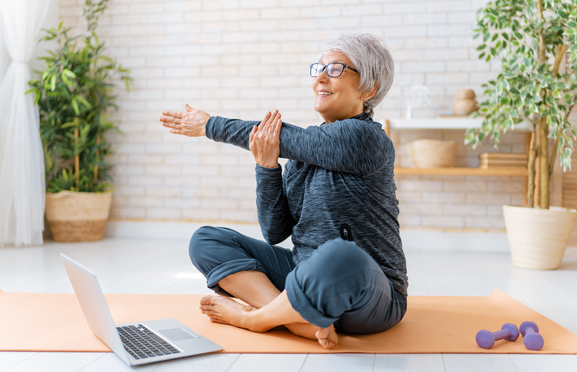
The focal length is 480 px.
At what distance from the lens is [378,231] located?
142cm

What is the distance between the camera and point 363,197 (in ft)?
4.62

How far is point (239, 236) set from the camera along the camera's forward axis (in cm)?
161

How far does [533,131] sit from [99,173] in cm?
324

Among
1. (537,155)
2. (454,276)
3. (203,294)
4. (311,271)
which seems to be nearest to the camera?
(311,271)

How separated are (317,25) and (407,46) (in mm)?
709

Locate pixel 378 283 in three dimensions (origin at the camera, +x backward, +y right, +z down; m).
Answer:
(-1.26, 0.24, 0.26)

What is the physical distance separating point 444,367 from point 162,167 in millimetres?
3143

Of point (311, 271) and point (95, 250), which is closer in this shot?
point (311, 271)

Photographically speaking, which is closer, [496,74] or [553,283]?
[553,283]

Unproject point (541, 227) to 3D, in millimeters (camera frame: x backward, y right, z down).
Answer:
(-2814, 1476, 244)

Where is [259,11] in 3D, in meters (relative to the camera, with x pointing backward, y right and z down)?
(-3.81, -0.23, -1.38)

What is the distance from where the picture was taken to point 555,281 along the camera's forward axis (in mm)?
2490

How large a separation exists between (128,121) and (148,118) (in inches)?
7.0

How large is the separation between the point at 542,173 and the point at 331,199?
2101 millimetres

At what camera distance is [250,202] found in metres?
3.85

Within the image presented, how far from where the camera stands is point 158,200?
3.99 m

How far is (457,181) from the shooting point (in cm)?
356

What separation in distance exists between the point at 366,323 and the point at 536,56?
2.80 meters

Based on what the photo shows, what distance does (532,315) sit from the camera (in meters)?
1.77

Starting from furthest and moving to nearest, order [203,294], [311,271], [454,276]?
1. [454,276]
2. [203,294]
3. [311,271]

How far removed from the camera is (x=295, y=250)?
61.7 inches
